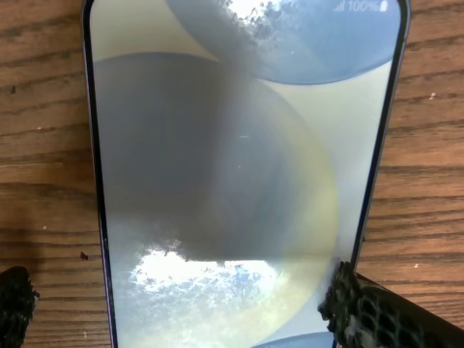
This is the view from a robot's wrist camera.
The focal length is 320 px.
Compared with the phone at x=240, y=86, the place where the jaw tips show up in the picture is lower.
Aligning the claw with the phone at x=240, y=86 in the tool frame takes 1.4cm right and 5.8cm up.
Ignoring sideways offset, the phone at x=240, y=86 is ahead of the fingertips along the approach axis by 0.7cm.
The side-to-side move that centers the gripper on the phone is 1.4cm right.
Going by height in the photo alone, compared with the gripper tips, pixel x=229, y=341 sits lower.
